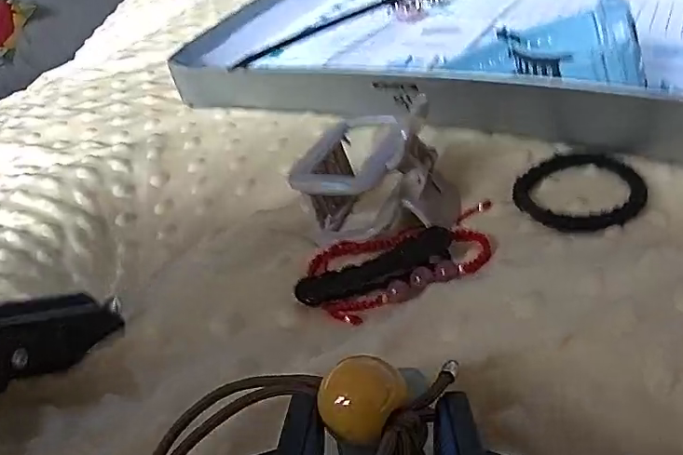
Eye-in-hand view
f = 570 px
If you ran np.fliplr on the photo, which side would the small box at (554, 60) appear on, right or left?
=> left
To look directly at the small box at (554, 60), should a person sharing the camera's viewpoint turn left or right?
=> right
